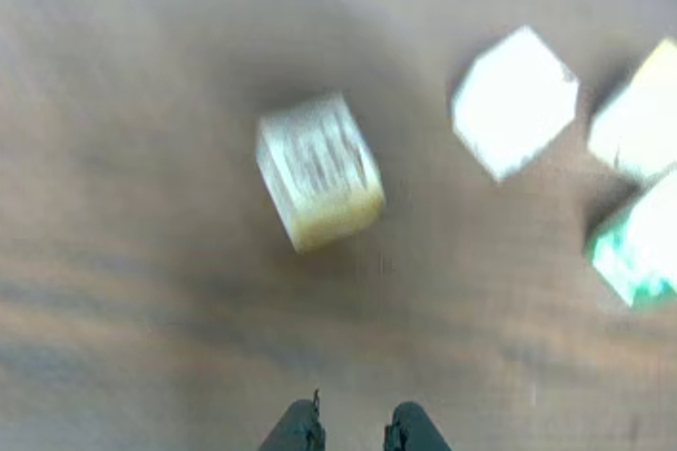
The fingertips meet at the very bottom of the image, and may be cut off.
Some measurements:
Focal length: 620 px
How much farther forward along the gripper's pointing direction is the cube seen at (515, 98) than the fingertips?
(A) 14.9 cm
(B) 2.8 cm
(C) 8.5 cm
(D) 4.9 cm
(A)
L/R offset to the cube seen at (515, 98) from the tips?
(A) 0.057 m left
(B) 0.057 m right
(B)
